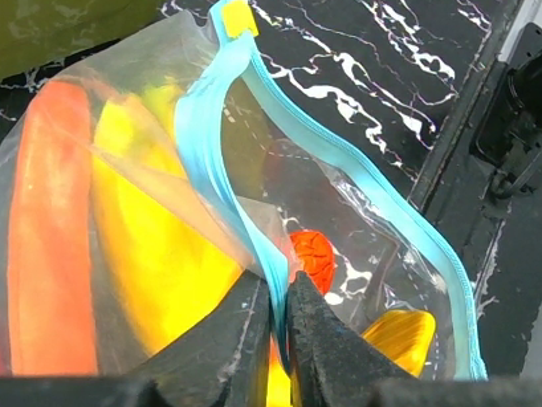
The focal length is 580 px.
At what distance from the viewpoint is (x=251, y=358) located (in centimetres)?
9.9

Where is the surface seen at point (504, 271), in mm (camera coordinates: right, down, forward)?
(185, 54, 448)

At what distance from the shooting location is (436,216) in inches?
17.77

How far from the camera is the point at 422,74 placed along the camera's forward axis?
1.676ft

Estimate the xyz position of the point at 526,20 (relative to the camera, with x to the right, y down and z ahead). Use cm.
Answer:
(27.1, -19.3, 59.8)

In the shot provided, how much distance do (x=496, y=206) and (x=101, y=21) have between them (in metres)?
0.337

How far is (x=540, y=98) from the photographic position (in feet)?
1.624

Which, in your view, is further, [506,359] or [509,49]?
[509,49]

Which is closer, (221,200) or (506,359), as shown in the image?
(221,200)

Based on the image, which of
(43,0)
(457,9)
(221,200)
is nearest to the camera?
(221,200)

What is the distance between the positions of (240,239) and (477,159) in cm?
40.9

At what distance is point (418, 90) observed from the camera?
0.502 meters

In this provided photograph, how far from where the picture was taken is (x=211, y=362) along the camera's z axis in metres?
0.085

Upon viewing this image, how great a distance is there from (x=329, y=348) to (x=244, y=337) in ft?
0.050

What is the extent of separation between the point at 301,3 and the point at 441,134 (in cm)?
16.6

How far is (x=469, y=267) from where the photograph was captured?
0.441m

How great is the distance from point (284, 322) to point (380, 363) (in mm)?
43

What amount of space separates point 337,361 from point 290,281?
0.048 meters

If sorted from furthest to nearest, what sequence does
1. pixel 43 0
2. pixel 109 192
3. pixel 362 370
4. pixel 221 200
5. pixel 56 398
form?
pixel 43 0 > pixel 109 192 > pixel 221 200 > pixel 362 370 > pixel 56 398

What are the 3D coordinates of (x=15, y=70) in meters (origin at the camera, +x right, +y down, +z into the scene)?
(-0.154, -0.080, 0.349)

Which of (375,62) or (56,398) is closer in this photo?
(56,398)

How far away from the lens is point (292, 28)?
1.580 ft

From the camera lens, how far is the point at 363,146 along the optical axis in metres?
0.455
